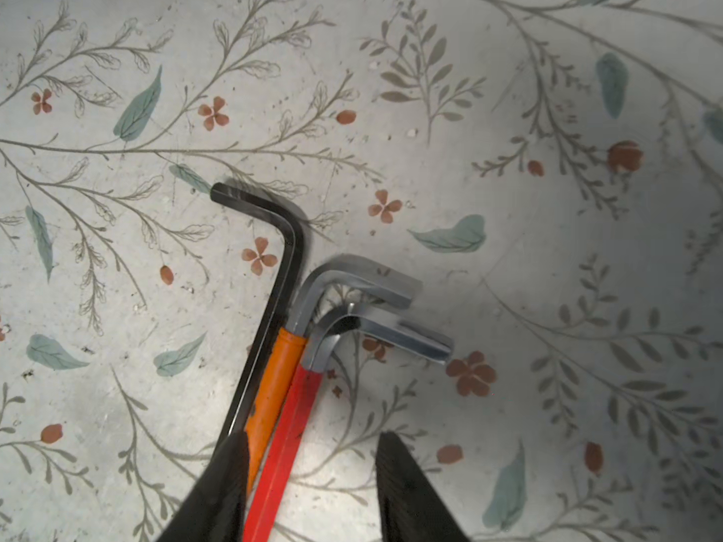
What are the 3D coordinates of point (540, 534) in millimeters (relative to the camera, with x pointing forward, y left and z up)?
(134, -63, -88)

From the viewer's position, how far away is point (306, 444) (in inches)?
5.28

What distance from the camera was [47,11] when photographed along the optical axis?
138mm

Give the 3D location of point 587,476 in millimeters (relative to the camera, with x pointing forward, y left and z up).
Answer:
(135, -79, -68)

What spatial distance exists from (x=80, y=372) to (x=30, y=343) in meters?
0.029

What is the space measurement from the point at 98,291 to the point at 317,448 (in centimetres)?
11.4

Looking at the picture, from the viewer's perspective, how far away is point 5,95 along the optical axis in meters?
0.137

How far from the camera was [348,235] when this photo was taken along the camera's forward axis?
0.448 ft

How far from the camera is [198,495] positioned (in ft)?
0.218

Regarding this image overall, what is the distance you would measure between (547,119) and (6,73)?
0.805 feet

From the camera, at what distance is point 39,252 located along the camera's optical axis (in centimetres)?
13.5

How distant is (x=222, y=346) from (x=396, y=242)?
0.082 m

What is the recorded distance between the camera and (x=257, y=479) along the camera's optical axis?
133 mm

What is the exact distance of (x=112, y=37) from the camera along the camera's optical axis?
0.453 ft

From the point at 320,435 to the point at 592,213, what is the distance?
13.0 centimetres

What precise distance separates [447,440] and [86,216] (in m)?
0.177

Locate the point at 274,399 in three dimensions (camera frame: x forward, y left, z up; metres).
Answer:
(0.127, 0.034, -0.046)

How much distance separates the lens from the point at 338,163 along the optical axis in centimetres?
13.7
